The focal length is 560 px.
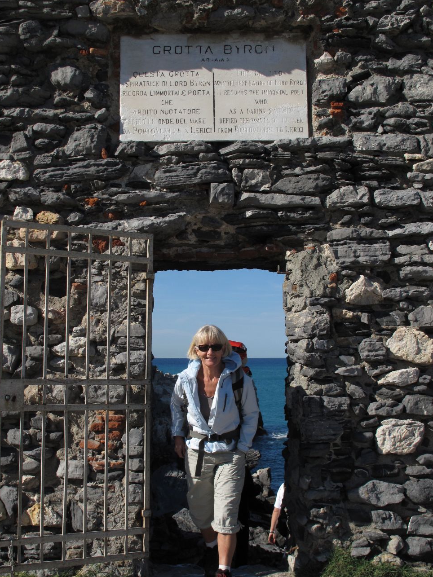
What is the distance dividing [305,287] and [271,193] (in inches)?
28.3

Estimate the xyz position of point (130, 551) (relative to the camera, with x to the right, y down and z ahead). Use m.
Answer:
(-0.58, 1.78, 3.75)

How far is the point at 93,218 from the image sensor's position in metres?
4.08

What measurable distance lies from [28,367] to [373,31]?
139 inches

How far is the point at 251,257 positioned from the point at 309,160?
0.83 meters

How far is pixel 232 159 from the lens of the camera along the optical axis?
13.6ft

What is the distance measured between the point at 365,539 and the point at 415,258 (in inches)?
76.9

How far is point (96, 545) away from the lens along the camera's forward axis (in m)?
3.70

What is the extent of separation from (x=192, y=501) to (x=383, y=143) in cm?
286

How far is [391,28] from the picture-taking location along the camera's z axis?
14.0ft

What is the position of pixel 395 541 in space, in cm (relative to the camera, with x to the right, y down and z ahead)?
(119, 168, 372)

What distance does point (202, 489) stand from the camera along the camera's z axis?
11.6ft

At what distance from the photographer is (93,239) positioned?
4.06 metres

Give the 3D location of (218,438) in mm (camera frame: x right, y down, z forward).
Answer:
(15, 929, 3477)

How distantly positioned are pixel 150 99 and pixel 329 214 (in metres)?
1.59

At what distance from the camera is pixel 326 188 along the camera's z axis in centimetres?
413

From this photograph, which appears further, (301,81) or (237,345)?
(237,345)

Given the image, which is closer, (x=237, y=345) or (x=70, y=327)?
(x=70, y=327)

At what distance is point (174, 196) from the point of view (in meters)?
4.07

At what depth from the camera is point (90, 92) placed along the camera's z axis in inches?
164
